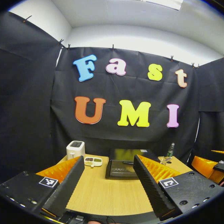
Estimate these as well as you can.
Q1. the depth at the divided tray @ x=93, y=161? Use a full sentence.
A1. The picture puts the divided tray @ x=93, y=161 at a depth of 774 millimeters.

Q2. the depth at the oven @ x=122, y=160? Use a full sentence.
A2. The picture puts the oven @ x=122, y=160 at a depth of 553 millimeters.

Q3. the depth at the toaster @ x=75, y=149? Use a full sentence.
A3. The picture puts the toaster @ x=75, y=149 at a depth of 694 millimeters.

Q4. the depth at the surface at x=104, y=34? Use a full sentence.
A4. The picture puts the surface at x=104, y=34 at a depth of 1061 millimeters.

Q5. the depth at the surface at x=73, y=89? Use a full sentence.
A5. The picture puts the surface at x=73, y=89 at a depth of 1005 millimeters.

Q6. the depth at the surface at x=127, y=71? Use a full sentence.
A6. The picture puts the surface at x=127, y=71 at a depth of 1038 millimeters.

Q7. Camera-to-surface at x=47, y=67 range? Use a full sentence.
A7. The camera is separated from the surface at x=47, y=67 by 800 millimeters.

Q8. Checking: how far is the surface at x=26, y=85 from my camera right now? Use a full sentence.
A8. The camera's distance to the surface at x=26, y=85 comes out to 613 millimeters.

